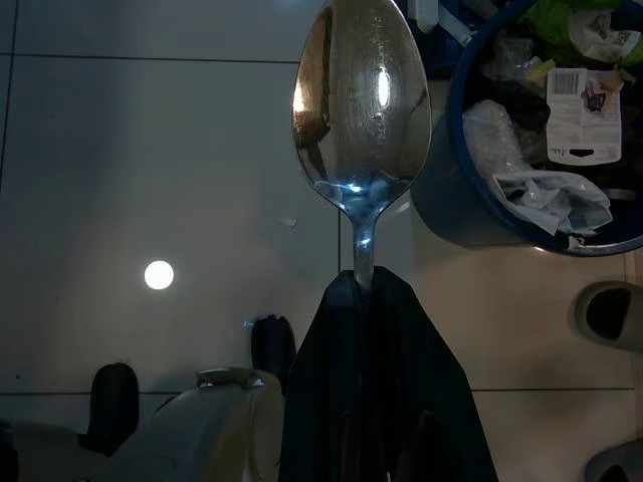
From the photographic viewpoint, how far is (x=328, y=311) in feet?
0.276

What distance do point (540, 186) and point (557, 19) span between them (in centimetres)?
17.3

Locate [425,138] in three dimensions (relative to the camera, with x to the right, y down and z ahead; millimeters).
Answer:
(31, -29, 121)

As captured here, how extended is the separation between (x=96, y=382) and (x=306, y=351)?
653mm

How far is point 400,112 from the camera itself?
118mm

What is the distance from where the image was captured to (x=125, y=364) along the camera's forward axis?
0.620 metres

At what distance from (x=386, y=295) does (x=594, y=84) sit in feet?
1.495

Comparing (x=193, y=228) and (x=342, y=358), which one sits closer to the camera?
(x=342, y=358)

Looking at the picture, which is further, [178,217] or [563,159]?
[178,217]

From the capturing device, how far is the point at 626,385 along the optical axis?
0.655m

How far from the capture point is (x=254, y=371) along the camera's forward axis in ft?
1.189

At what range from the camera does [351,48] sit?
116 millimetres

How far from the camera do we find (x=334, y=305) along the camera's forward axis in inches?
3.35

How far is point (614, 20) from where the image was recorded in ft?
1.366

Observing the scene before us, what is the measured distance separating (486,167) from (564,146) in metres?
0.091

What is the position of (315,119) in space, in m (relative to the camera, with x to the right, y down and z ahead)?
(-0.002, -0.034, 0.121)

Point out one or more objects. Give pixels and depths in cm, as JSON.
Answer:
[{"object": "slipper", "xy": [610, 314], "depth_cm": 64.2}, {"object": "metal spoon", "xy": [362, 111], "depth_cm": 11.8}]
